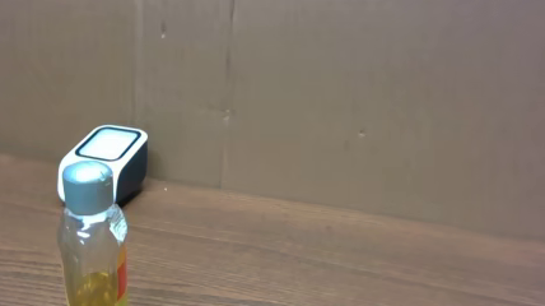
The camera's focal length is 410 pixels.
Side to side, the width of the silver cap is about 29 mm.
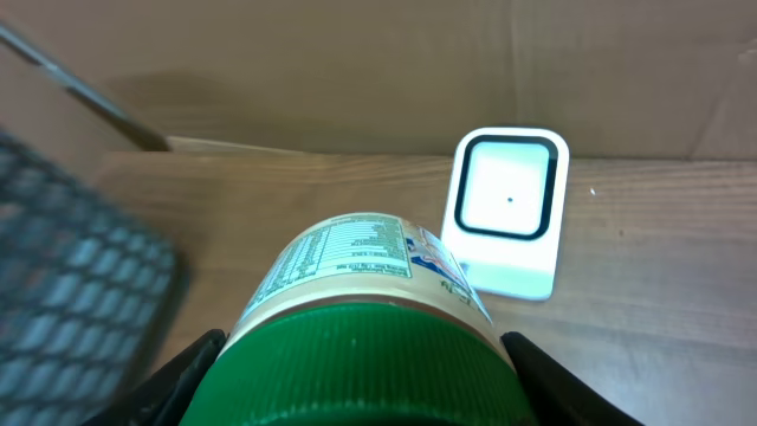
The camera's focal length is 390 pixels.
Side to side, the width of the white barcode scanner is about 84 mm.
